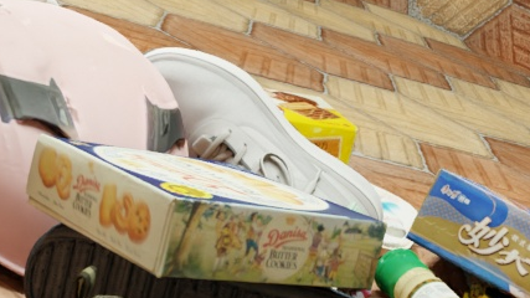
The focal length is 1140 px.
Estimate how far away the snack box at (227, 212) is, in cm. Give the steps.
Edge pixels: (26, 189), (379, 253)
Actual span ≈ 19.7 cm
Apparent span = sqrt((379 - 26)^2 + (253 - 189)^2) = 359 px
Distance = focal length * actual span / apparent span = 1140 * 19.7 / 359 = 62.6 cm
